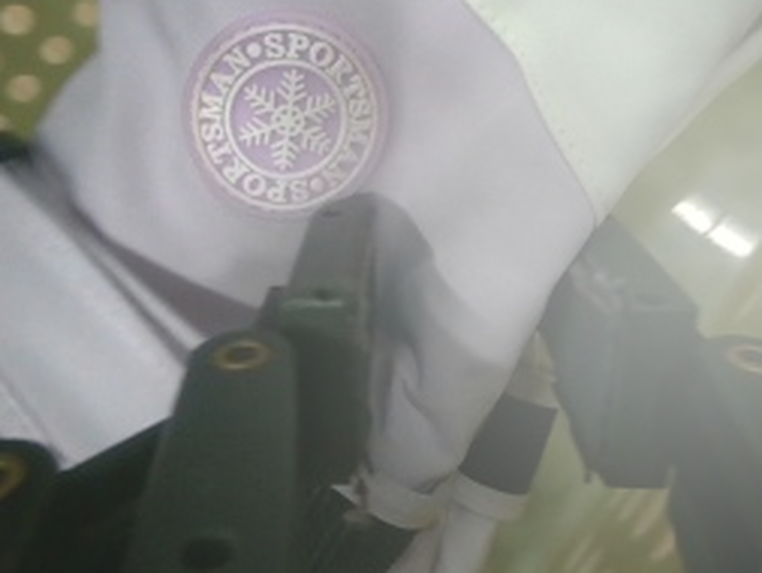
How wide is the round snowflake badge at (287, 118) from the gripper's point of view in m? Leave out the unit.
0.028

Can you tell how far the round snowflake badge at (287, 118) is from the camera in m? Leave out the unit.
0.094

